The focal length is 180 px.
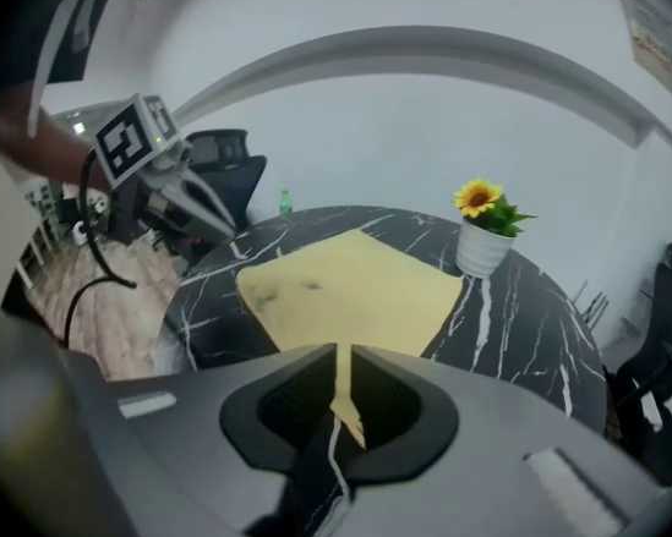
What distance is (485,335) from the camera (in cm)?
19.5

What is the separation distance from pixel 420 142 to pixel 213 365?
97.1 cm

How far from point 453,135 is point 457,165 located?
5.34 inches

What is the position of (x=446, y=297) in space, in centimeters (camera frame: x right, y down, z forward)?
(17.0, 4.8, 25.7)

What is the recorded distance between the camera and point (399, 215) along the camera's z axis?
22.64 inches

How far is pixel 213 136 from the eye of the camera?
0.559 meters

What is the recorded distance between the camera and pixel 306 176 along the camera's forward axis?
1048mm

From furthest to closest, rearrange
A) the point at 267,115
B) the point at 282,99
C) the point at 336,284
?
1. the point at 267,115
2. the point at 282,99
3. the point at 336,284

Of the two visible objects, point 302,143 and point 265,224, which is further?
point 302,143

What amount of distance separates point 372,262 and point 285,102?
1159 mm

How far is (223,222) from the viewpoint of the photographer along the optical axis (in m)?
0.206

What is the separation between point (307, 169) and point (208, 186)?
36.72 inches

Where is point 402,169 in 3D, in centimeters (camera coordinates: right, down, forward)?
(31.2, -47.0, 76.9)

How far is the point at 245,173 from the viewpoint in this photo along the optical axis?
2.601ft

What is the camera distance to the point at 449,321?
221 mm

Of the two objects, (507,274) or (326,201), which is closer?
(507,274)

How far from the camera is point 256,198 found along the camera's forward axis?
132.4cm

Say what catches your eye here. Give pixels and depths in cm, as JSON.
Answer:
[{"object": "towel", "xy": [348, 281], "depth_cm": 29.0}]
